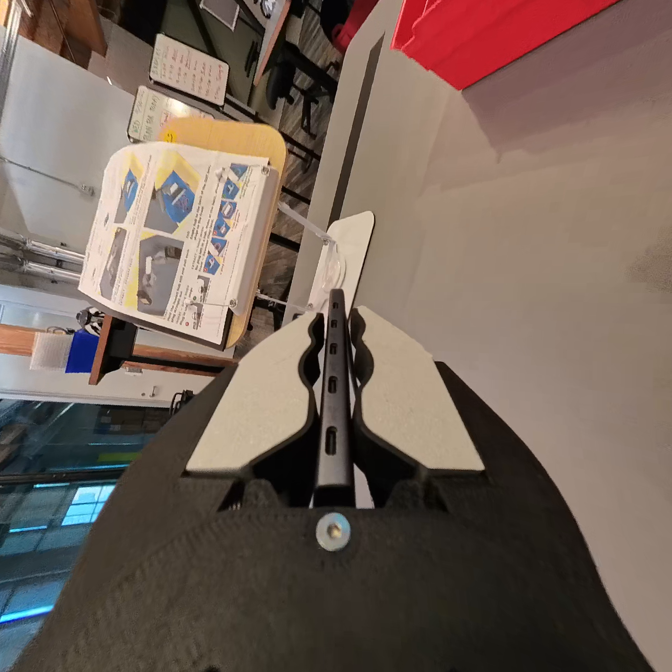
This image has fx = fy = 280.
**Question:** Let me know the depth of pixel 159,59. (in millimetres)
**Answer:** 1307 millimetres

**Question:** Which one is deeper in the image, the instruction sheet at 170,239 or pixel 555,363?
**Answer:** the instruction sheet at 170,239

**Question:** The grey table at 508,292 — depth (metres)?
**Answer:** 0.253 metres

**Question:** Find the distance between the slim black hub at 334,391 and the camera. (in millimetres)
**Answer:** 86 millimetres

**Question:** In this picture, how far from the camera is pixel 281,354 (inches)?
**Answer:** 3.8 inches

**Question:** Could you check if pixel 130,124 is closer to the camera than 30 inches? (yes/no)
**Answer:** no

